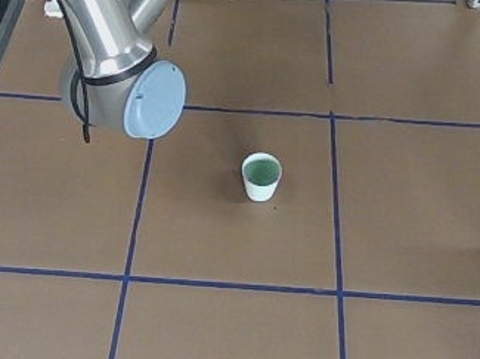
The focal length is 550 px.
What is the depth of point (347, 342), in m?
0.958
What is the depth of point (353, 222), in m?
1.090
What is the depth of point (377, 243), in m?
1.064
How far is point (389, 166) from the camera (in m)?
1.163
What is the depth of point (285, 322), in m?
0.978
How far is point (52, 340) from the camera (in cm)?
95.9
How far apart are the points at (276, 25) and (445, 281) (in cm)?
72.4
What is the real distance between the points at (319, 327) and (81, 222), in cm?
49.9
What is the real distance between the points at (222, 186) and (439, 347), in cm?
49.5
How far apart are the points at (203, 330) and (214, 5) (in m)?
0.834
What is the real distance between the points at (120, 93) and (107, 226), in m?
0.409
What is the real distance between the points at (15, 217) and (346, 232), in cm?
66.0
